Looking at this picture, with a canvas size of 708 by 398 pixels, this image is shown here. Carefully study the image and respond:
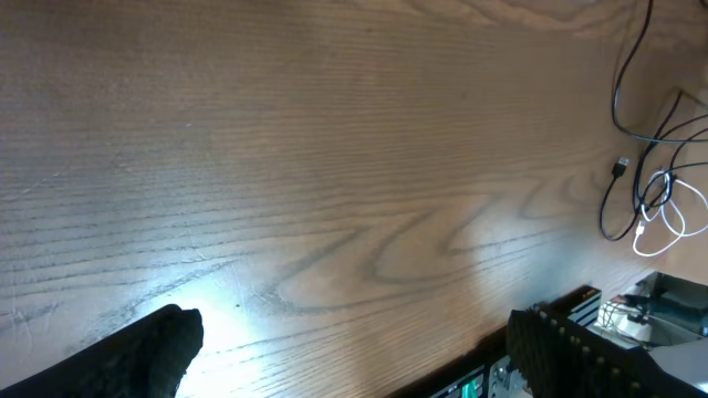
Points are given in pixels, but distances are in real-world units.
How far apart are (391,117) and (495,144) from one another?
0.490 feet

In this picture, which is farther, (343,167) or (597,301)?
(597,301)

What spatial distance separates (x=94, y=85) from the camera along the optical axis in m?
0.197

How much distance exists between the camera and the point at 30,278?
0.199 metres

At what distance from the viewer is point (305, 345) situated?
0.312 m

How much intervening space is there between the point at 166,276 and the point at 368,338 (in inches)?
7.79

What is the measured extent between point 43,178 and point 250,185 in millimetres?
114

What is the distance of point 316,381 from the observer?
0.326m

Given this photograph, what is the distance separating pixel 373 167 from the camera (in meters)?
0.312

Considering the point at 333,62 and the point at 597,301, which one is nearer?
the point at 333,62

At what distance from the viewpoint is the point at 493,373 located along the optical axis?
17.82 inches

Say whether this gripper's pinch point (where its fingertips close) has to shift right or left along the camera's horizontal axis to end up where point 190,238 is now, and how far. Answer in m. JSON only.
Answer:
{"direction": "left", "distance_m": 0.111}

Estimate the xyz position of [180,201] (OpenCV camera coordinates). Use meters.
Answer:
(-0.115, 0.001, 0.234)

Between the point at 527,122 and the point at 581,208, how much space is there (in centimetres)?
20.9

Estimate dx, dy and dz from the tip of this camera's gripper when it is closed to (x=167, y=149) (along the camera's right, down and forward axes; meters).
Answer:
(-0.117, -0.065, 0.128)

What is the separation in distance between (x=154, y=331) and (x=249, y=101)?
7.50 inches

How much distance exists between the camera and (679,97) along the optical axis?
0.659 m

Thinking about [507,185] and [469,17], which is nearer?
[469,17]

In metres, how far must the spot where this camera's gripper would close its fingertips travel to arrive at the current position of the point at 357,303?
0.246

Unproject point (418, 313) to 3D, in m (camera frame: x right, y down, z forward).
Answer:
(0.066, 0.122, 0.383)

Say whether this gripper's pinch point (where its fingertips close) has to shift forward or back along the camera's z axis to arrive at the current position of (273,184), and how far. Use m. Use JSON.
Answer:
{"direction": "forward", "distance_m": 0.171}

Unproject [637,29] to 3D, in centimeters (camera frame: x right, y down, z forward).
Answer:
(41.1, -24.9, 52.0)

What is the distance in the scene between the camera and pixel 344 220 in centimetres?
30.7

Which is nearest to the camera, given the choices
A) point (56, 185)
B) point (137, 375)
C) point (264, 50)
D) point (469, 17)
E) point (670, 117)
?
point (137, 375)

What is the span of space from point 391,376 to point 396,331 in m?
0.053

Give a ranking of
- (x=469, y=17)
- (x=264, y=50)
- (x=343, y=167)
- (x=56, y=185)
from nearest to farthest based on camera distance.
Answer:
(x=56, y=185) < (x=264, y=50) < (x=343, y=167) < (x=469, y=17)

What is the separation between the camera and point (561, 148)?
1.547ft
